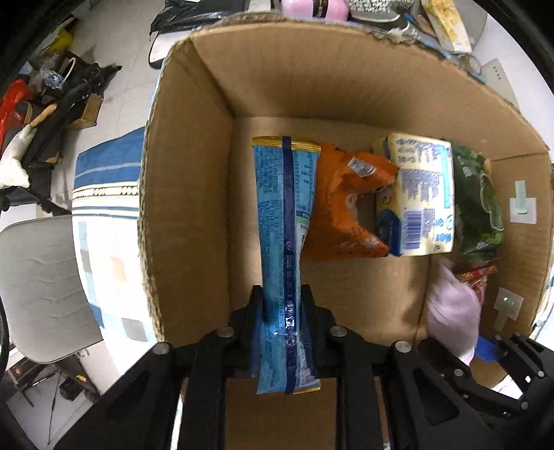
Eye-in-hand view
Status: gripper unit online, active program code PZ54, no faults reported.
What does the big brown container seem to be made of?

It seems to be made of cardboard.

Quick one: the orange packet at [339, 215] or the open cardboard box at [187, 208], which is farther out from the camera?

the orange packet

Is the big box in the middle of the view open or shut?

Open

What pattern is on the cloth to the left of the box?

It has pale checks, with blue and light stripes near the top.

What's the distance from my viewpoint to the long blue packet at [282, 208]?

~0.100 metres

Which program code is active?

PZ54

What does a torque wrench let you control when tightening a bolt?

How much turning force is applied

